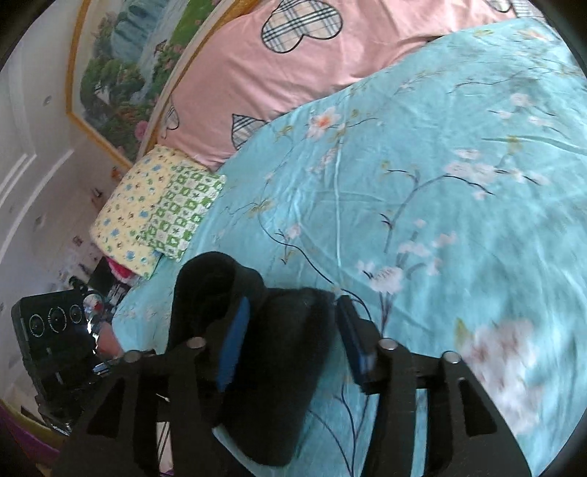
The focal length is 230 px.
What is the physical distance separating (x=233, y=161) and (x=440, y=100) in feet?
2.15

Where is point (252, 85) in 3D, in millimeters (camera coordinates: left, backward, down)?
(108, -519, -439)

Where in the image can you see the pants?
[272, 367]

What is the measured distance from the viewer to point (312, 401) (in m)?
0.13

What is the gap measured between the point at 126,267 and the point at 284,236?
69.7 centimetres

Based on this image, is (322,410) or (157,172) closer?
(322,410)

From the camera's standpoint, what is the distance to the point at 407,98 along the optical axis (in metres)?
0.26

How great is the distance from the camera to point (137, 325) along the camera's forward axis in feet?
1.91

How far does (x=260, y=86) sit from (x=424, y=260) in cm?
61.5

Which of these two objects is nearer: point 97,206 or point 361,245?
point 361,245

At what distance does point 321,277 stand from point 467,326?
13.0cm

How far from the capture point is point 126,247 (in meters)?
0.68

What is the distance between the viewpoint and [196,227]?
72.6cm

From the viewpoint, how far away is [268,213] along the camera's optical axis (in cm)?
38.9

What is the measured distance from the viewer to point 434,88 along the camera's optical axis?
219mm

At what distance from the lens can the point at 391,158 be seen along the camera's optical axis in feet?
0.73

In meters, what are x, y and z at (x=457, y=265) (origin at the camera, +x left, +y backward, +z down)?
(-0.100, -0.109, 0.014)

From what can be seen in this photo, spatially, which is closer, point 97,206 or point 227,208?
point 227,208
